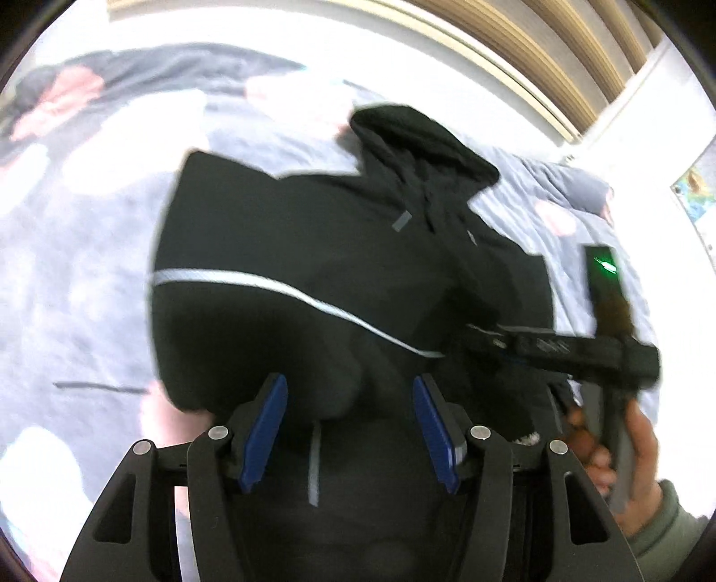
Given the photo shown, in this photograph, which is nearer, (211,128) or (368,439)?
(368,439)

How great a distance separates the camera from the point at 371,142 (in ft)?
1.169

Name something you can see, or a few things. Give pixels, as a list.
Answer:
- wood-slatted headboard (528,40)

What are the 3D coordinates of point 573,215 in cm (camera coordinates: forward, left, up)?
(54.0, -59.8, 24.1)

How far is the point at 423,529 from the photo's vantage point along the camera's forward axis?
0.176 meters

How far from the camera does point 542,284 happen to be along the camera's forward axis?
0.406 m

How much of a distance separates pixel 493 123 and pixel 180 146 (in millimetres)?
746

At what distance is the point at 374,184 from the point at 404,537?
38.7cm

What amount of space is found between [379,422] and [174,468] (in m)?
0.181

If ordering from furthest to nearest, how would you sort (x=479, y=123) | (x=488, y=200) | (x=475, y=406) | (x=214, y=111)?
(x=479, y=123) → (x=488, y=200) → (x=214, y=111) → (x=475, y=406)

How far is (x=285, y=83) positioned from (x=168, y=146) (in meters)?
0.272

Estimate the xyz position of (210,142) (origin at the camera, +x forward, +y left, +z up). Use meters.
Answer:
(0.281, 0.186, 0.213)

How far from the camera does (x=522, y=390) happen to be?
29.5 cm

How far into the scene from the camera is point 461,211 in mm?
395

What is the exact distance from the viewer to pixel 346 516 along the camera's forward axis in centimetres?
16.6

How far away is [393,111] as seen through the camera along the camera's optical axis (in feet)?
1.251

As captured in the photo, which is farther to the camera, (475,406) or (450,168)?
(450,168)

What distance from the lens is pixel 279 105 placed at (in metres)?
0.366
